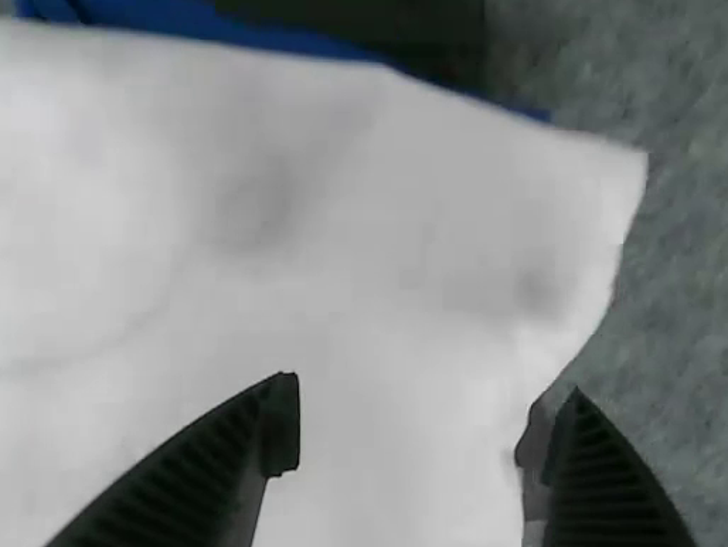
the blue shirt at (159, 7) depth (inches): 6
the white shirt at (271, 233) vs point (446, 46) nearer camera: white shirt at (271, 233)
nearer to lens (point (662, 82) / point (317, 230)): point (317, 230)
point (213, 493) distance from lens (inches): 4
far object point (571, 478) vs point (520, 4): point (520, 4)
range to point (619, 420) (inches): 8
